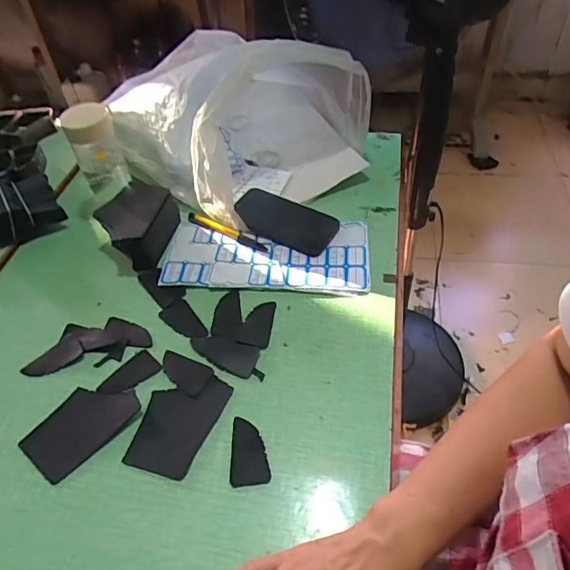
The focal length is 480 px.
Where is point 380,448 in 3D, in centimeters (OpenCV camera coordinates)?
(9.0, 15.3, 44.7)

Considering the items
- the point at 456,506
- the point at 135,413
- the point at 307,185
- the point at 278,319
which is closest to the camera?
the point at 456,506

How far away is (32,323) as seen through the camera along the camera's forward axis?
1.869ft

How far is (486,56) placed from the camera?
6.280ft

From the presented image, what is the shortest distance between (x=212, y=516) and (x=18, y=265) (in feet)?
1.42

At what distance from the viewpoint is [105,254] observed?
642 millimetres

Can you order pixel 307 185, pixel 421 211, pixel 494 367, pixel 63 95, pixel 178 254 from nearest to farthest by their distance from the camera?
pixel 178 254 → pixel 307 185 → pixel 421 211 → pixel 494 367 → pixel 63 95

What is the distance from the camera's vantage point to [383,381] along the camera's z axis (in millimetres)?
493

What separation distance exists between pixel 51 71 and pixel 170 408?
80.10 inches

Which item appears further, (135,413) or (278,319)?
(278,319)

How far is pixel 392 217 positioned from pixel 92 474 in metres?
0.48

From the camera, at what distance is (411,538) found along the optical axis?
0.33m

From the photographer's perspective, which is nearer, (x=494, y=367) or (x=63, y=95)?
(x=494, y=367)

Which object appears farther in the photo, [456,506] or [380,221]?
[380,221]

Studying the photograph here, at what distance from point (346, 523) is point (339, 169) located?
487 millimetres

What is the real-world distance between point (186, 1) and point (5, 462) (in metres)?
1.72

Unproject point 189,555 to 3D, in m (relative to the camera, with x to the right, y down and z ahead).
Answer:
(-0.080, 0.226, 0.398)

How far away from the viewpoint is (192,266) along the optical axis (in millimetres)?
613

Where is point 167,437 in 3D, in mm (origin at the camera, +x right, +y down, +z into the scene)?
(-116, 150, 469)

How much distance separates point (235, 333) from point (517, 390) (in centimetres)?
29.0

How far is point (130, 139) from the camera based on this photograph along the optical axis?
0.68 m

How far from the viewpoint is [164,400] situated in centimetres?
49.5

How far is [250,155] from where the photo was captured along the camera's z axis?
76.7cm
